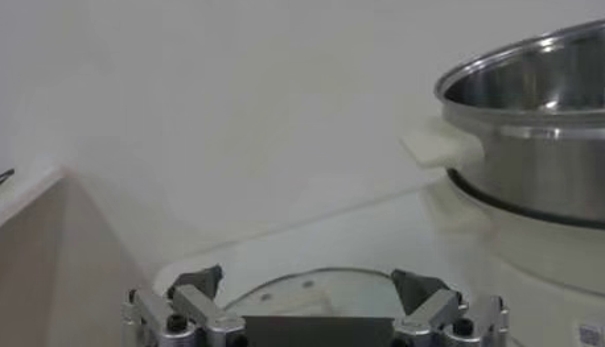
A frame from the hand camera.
camera range to the surface at (453,149): 0.306m
the surface at (453,73)/the surface at (250,148) farther from lens: the surface at (250,148)
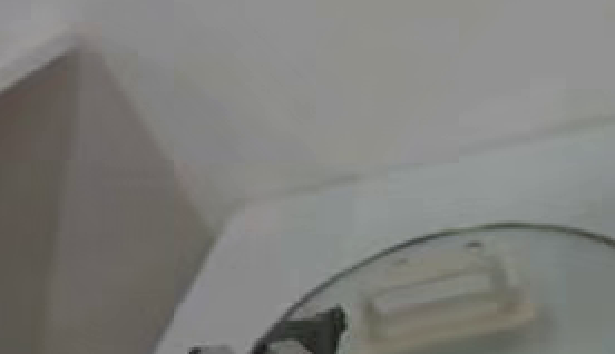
camera range to the surface at (301,234): 0.640m
the surface at (564,272)/the surface at (498,170) farther from lens: the surface at (498,170)
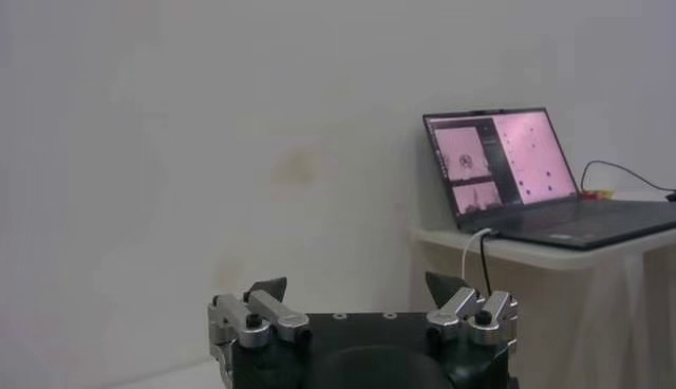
camera range to the surface at (626,152): 1.010m
the surface at (514,227)/the surface at (426,295) farther from lens: the surface at (426,295)
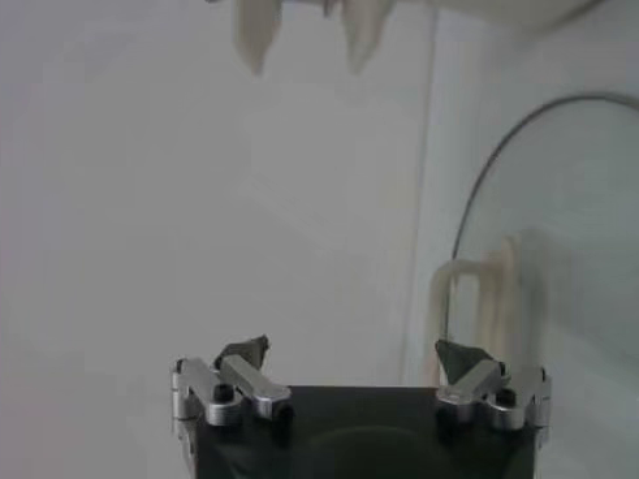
camera range to the surface at (31,320): 0.523m
